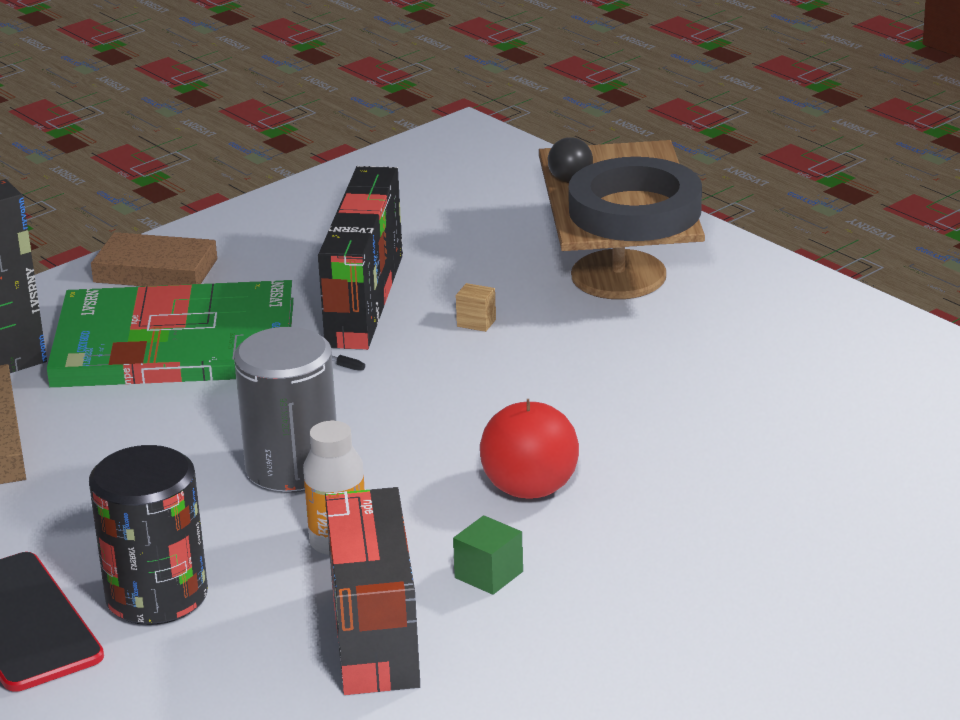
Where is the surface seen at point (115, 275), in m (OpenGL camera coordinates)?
(-0.327, 0.076, -2.122)

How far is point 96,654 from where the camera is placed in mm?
1642

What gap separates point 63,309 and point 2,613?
42.8cm

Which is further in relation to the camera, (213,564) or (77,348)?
(77,348)

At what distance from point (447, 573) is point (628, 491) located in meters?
0.171

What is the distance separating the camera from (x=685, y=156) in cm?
447.1

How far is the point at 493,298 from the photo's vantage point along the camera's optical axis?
2.033m

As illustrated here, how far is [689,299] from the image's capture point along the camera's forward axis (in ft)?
6.786

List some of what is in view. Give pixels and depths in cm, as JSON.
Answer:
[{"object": "block", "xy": [476, 307], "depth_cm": 202.2}, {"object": "cube", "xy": [488, 554], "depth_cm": 168.5}]

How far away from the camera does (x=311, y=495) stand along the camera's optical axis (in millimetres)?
1732

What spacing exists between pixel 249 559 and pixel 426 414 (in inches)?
9.25

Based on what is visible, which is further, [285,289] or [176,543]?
[285,289]

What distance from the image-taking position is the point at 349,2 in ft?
17.065

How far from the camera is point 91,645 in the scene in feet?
5.417

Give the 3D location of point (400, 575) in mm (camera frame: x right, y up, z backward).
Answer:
(-53, -144, -1582)

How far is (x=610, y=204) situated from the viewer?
6.512ft

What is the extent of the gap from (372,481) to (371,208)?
30.5 cm

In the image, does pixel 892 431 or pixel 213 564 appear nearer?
pixel 213 564
